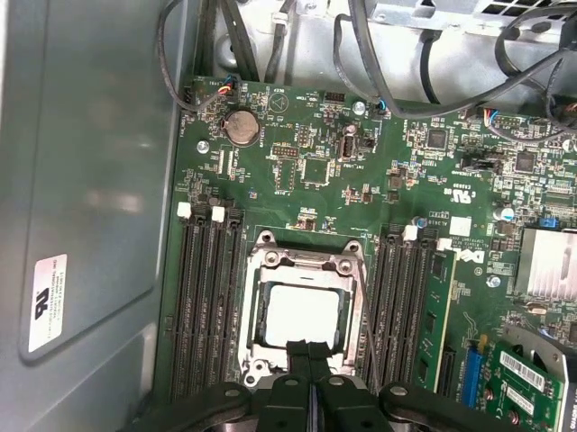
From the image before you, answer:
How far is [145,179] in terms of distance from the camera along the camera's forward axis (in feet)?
0.63

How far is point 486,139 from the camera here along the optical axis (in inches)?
8.99

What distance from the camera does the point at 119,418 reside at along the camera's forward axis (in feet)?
0.66

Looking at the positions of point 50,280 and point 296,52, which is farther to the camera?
point 296,52

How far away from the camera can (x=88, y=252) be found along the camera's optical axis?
0.14 metres

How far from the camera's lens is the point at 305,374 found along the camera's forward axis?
4.85 inches

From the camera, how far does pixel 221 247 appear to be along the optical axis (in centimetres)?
22.8

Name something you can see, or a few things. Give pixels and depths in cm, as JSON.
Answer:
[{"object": "small flat silvery square cpu", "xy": [302, 315], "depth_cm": 22.5}]

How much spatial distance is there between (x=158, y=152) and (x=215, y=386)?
14.2cm

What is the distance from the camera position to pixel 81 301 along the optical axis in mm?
142

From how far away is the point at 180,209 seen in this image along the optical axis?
0.21 meters

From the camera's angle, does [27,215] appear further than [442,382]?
No

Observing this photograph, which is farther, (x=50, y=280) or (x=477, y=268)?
(x=477, y=268)

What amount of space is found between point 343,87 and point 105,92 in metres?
0.15

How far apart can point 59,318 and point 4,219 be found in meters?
0.05

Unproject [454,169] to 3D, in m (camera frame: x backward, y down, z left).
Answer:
(-0.229, -0.033, -0.108)

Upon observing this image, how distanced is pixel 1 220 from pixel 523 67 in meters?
0.30

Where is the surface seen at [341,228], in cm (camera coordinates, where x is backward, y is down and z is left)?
(-23.1, 0.5, -3.4)
